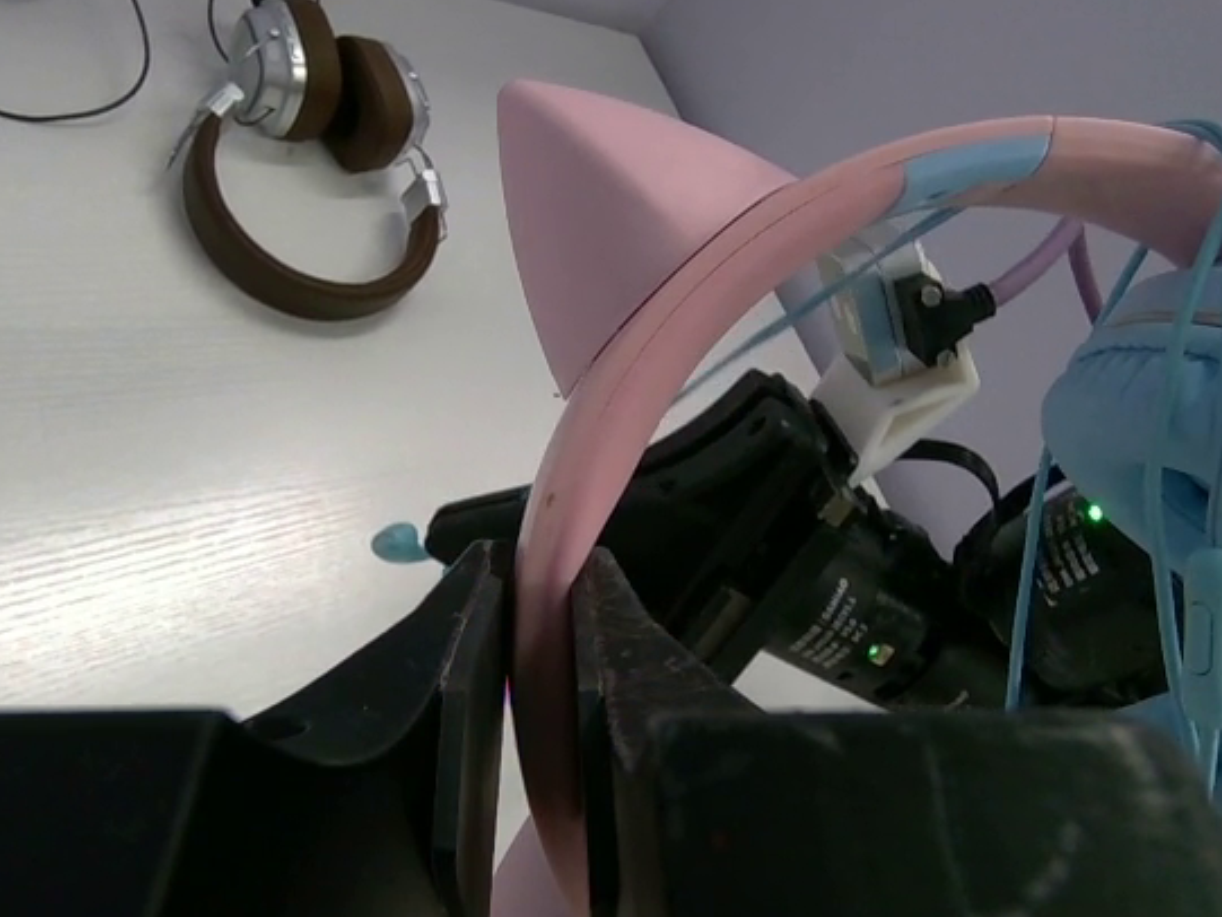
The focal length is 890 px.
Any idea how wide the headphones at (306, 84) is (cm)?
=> The headphones at (306, 84): about 15.0 cm.
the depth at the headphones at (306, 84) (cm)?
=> 50.8 cm or so.
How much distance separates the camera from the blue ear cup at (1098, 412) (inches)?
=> 5.7 in or so.
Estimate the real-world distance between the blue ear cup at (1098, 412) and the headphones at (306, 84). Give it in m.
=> Best guess: 0.486 m.
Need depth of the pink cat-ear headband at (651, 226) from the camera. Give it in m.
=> That's 0.130 m.
